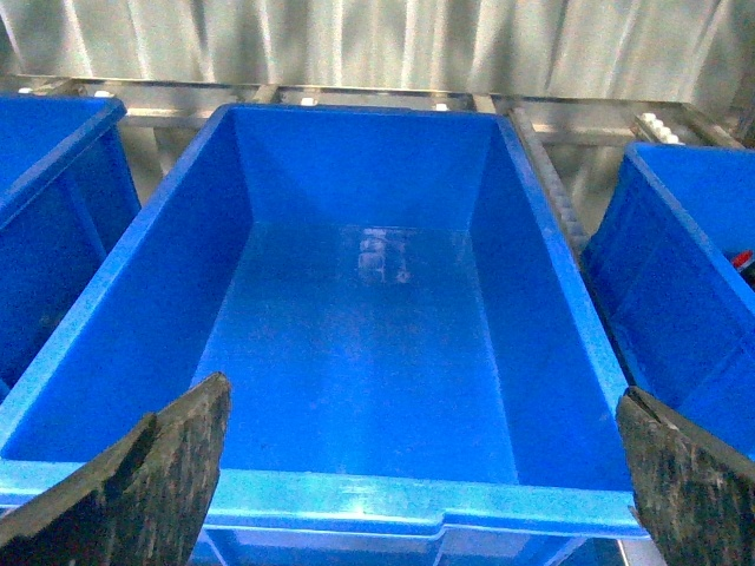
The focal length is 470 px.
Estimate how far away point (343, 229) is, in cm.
70.6
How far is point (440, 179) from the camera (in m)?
0.650
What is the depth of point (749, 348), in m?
0.350
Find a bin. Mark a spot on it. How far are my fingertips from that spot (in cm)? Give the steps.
Where the fingertips would meet: pixel (418, 390), depth ≈ 10.2 cm
Bin: pixel (368, 264), depth ≈ 64.3 cm
Forward = object depth - fingertip depth = 64.3 - 10.2 = 54.1 cm
Right of the fingertips ≈ -2.0 cm
Down from the fingertips ≈ -5.7 cm
Distance = sqrt(forward^2 + right^2 + down^2) = sqrt(54.1^2 + (-2.0)^2 + (-5.7)^2) = 54.4 cm
